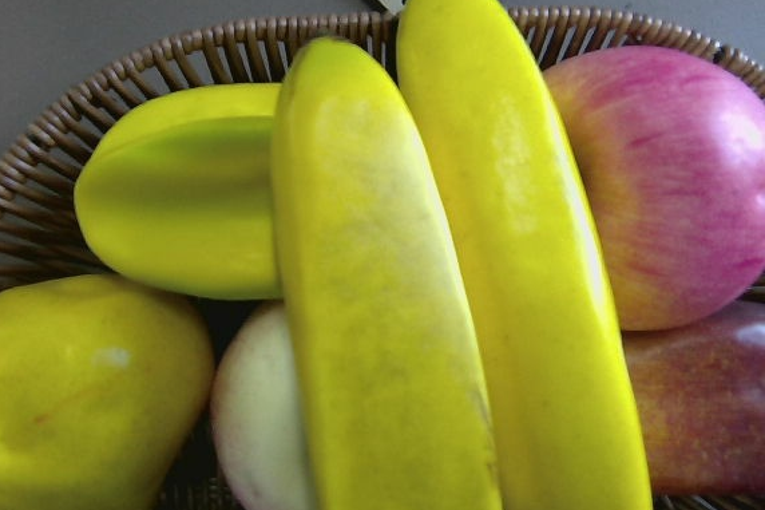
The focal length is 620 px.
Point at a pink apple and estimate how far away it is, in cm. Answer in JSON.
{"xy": [665, 126], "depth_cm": 15.3}
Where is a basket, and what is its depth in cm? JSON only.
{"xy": [18, 236], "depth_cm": 19.9}
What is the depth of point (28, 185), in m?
0.198
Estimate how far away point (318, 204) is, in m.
0.127
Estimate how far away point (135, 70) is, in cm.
19.1
